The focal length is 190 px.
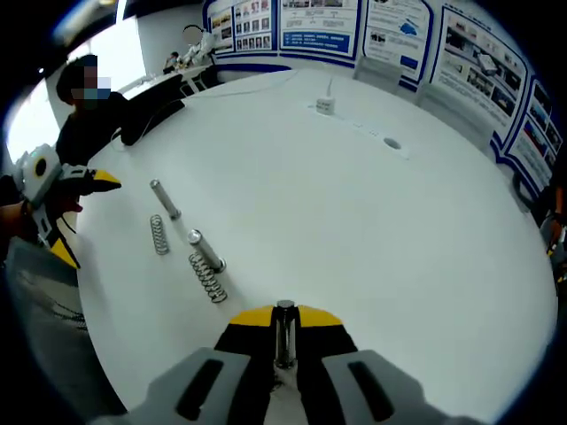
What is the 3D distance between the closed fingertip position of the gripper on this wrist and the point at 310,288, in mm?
38

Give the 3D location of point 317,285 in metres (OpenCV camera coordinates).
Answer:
(0.028, 0.061, 0.161)

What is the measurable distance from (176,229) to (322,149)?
243 millimetres

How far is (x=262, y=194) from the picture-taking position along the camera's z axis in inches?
8.83

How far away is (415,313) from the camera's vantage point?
137 millimetres

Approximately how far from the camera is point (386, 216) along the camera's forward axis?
208mm

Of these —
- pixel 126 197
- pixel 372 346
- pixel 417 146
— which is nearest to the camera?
pixel 372 346

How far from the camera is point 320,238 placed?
190 mm

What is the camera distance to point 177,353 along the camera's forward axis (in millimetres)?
115

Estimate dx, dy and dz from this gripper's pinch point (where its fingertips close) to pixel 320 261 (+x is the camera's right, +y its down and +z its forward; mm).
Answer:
(28, -20, 50)

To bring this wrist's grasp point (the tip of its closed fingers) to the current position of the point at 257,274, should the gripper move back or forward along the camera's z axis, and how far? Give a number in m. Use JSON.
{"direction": "forward", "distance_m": 0.041}

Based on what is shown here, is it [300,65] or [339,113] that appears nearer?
[339,113]

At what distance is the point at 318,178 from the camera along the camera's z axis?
0.796 ft

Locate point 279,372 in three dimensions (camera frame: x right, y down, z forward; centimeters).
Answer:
(-0.6, 12.5, 11.4)

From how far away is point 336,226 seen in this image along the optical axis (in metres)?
0.199

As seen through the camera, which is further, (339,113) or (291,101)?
(291,101)

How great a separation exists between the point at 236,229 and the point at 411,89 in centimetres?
204.6

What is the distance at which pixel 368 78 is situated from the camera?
4.175ft

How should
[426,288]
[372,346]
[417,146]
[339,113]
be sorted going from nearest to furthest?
[372,346] < [426,288] < [417,146] < [339,113]

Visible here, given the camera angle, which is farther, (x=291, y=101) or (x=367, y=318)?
(x=291, y=101)

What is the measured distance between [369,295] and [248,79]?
85.4 cm

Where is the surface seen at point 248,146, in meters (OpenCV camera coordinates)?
(-0.063, -0.119, 0.289)

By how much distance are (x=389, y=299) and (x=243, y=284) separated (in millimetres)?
141

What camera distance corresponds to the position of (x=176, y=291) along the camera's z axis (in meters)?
0.151

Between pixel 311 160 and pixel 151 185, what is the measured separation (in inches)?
8.43

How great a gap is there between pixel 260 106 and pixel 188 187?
0.295m

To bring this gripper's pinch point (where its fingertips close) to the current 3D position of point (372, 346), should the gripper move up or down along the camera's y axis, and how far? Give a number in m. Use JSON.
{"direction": "down", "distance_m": 0.052}
